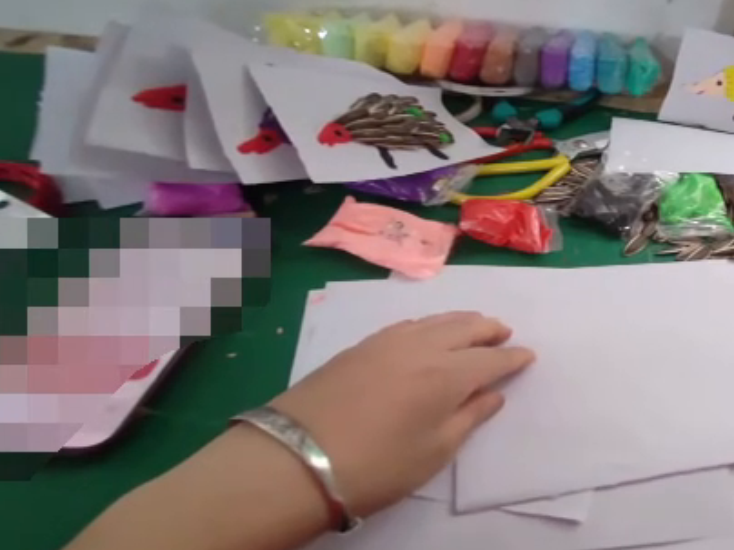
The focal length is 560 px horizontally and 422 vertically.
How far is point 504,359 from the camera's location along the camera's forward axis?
0.278 m

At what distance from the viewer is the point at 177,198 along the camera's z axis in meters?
0.422

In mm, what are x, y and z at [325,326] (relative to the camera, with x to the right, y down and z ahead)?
(-19, 37, 362)

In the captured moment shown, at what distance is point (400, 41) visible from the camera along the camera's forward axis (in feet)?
1.541

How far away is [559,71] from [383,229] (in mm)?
237

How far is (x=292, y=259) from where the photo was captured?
39.2 cm

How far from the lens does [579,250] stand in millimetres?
352

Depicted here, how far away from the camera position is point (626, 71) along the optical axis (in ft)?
1.399

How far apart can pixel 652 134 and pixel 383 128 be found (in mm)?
209

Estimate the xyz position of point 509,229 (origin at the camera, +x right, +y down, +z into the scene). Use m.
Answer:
(0.083, -0.036, 0.362)

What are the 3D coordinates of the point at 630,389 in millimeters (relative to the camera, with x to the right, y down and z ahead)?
(130, 85, 286)

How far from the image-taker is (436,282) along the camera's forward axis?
36.3cm

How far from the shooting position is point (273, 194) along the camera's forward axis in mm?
441

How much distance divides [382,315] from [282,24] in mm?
317

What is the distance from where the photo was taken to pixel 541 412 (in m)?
0.290
